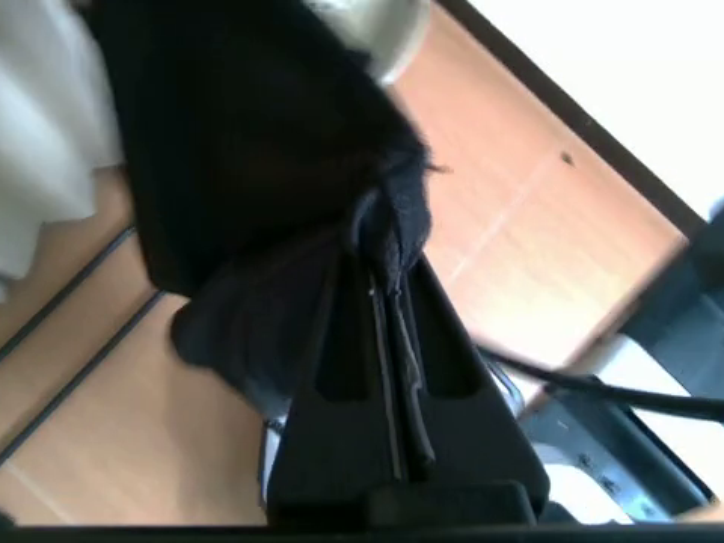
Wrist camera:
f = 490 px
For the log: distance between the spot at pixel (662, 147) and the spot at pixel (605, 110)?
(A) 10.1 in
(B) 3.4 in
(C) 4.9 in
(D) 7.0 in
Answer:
(D) 7.0 in
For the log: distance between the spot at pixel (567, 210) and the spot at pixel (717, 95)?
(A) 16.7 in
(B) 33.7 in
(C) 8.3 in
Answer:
(A) 16.7 in
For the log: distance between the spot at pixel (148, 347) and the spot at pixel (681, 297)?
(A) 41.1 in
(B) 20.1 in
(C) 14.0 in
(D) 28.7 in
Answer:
(A) 41.1 in
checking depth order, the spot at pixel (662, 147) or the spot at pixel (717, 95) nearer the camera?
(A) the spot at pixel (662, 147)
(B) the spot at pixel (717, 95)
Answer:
(B) the spot at pixel (717, 95)
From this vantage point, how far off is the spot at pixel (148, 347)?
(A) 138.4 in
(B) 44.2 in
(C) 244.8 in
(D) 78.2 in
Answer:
(B) 44.2 in
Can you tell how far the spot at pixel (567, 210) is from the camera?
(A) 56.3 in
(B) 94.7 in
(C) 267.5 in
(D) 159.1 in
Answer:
(A) 56.3 in
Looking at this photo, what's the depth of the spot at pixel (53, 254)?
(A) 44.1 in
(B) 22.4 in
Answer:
(A) 44.1 in
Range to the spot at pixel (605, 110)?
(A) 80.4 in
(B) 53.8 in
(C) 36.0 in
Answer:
(B) 53.8 in
